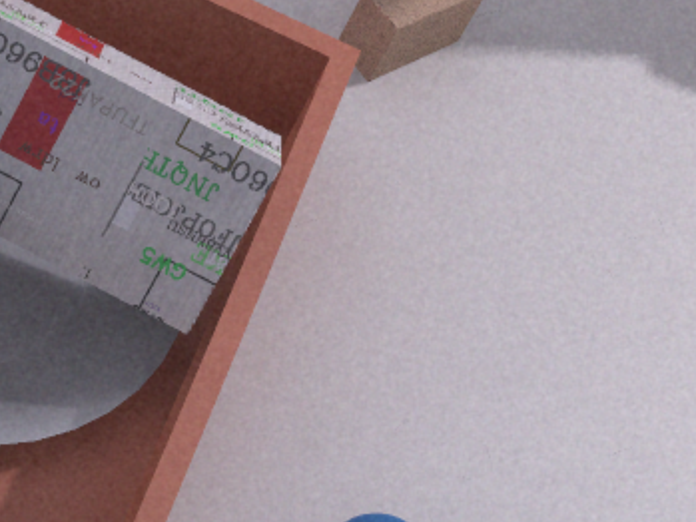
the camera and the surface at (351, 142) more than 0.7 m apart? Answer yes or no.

Yes

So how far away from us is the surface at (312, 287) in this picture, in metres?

1.35 m

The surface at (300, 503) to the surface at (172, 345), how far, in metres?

0.10 m

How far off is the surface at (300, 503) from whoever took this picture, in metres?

1.28 m

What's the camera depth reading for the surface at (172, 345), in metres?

1.30 m

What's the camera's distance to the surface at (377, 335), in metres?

1.35 m

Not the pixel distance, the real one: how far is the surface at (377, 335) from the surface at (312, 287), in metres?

0.04 m

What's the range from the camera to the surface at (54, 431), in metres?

1.23 m

